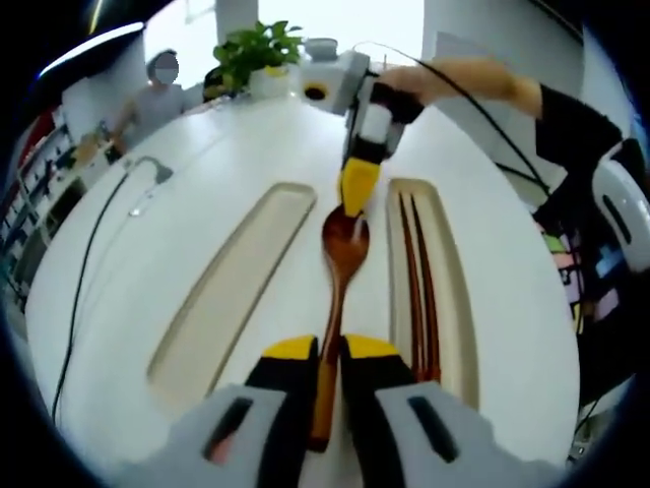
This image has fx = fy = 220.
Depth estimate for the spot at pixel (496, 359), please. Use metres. Roughly 0.101m.
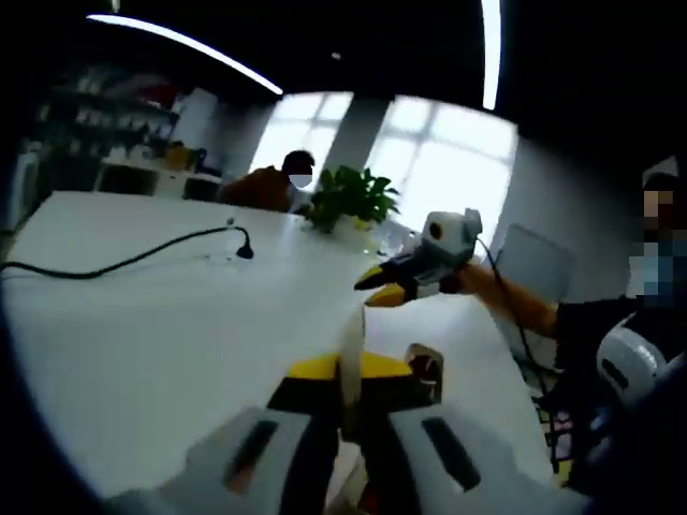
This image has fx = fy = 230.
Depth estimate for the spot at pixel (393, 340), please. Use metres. Roughly 0.317m.
